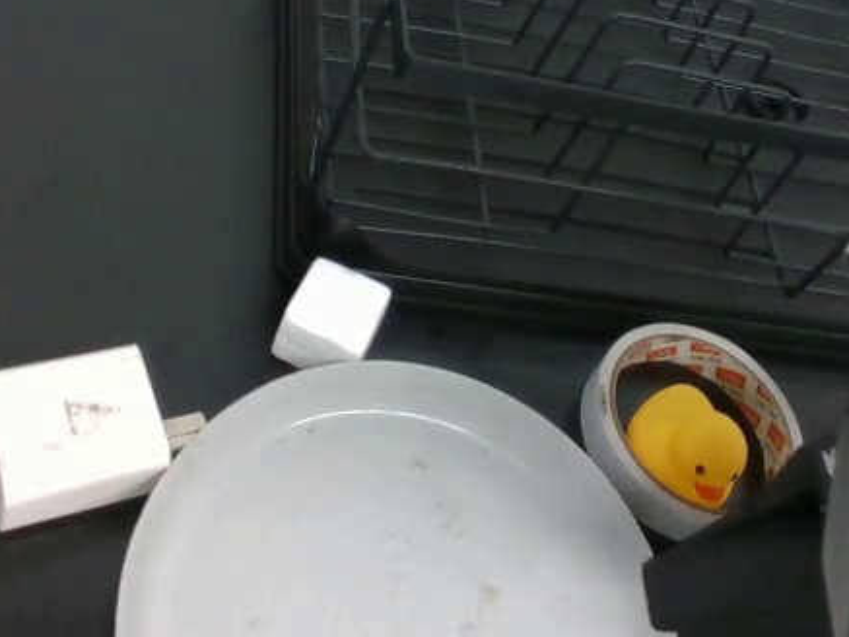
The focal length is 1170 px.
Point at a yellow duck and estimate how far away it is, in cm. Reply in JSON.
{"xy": [692, 447], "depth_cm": 46.9}
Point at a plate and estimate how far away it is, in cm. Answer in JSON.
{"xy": [397, 500], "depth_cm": 43.4}
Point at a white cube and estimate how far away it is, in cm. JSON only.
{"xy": [337, 307], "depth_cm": 44.7}
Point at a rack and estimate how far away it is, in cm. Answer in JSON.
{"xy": [614, 98], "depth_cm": 42.4}
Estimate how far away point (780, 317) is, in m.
0.56
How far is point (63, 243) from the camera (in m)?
0.47
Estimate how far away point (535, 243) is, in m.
0.53
